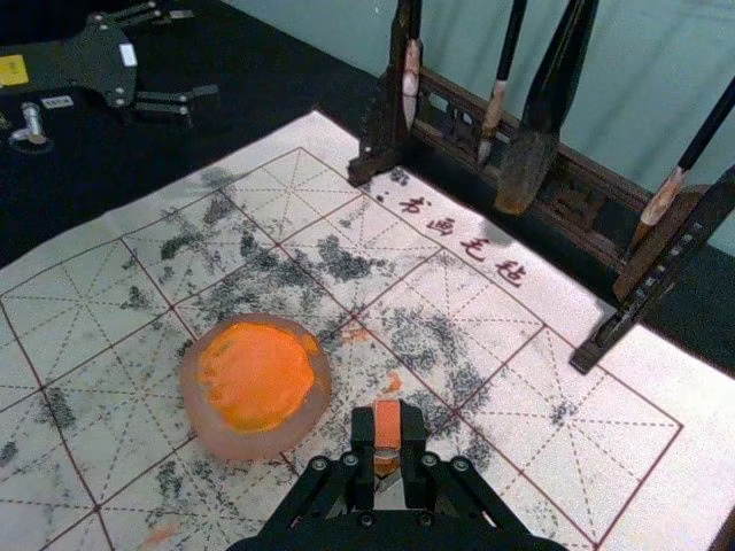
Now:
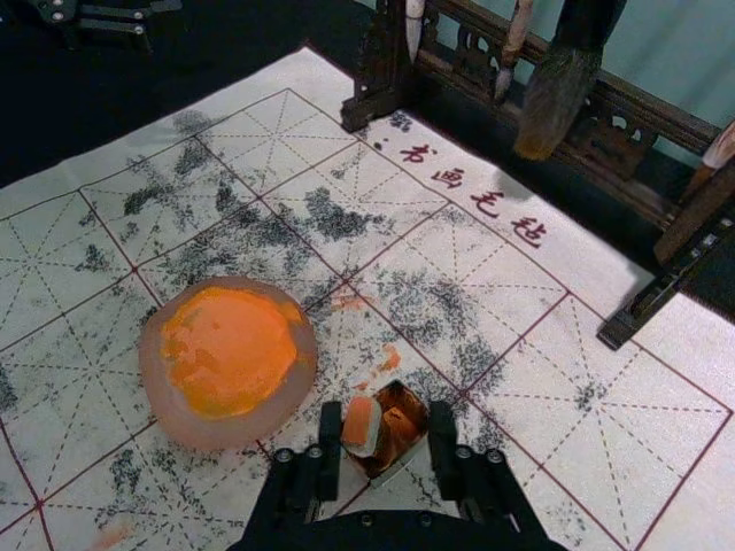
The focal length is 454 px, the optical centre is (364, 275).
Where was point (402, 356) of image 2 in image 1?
[403, 380]
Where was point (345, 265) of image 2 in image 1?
[353, 303]
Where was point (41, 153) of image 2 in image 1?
[87, 205]
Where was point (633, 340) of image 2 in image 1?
[599, 365]
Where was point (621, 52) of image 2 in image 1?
[586, 119]
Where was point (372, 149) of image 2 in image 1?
[375, 201]
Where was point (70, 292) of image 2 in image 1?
[117, 327]
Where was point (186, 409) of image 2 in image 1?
[222, 426]
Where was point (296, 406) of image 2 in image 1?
[314, 424]
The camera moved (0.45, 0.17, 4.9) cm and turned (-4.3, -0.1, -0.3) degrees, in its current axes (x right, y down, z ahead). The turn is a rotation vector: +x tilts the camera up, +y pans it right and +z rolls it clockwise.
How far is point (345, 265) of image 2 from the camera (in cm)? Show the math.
Same point in image 1: (353, 303)
Lens distortion: small
Corrected for the turn = (353, 303) rotated by (4.3, 0.1, 0.3) degrees = (354, 269)
Shift in x = 354 − 345 = 9 px, too small to triangulate
Estimated depth ≈ 29.4 cm
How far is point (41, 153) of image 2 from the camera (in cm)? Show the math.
Same point in image 1: (87, 205)
Lens distortion: small
Corrected for the turn = (87, 205) rotated by (4.3, 0.1, 0.3) degrees = (84, 168)
Shift in x = 84 − 41 = 43 px
Pixels from centre = 84 − 364 = -280 px
Depth = (focal length × move right − pixels from centre × move ahead) / shift = (454 × 0.45 − (-280) × 4.9) / 43 = (204.3 − (-1372)) / 43 = 1576.3 / 43 = 36.7 cm
